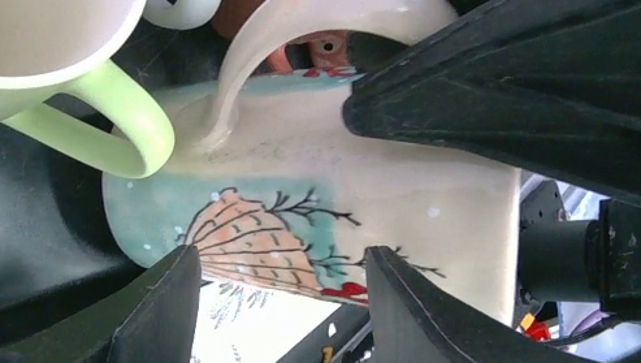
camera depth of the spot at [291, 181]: 16 centimetres
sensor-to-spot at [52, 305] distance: 21 centimetres
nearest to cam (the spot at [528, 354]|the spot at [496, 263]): The spot at [528, 354]
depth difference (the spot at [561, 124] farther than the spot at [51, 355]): 6 centimetres
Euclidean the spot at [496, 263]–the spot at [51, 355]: 11 centimetres
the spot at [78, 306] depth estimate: 22 centimetres
